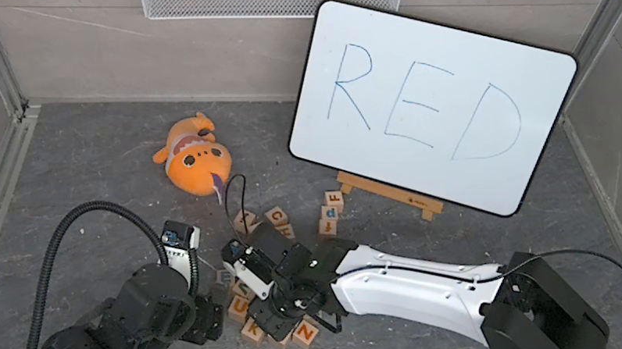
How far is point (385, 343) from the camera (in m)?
0.90
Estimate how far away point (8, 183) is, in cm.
112.8
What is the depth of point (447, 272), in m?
0.56
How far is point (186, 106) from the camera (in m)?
1.23
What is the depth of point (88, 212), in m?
0.61
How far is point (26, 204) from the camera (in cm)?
108.4
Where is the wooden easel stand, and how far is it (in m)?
(429, 207), 1.010 m
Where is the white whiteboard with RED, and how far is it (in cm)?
(386, 98), 97.3 cm
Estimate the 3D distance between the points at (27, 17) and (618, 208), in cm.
121.3
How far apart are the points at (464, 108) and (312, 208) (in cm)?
32.0
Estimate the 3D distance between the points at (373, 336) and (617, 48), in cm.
73.1
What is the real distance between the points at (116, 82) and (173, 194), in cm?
32.5
